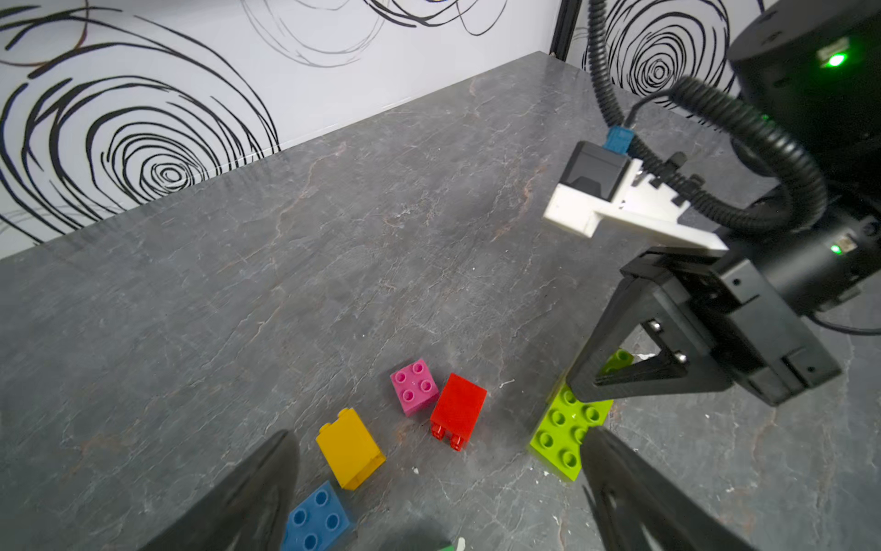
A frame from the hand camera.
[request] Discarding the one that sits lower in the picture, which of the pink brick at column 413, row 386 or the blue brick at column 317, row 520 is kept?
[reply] the pink brick
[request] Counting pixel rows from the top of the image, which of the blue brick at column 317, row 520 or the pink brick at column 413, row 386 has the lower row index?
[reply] the pink brick
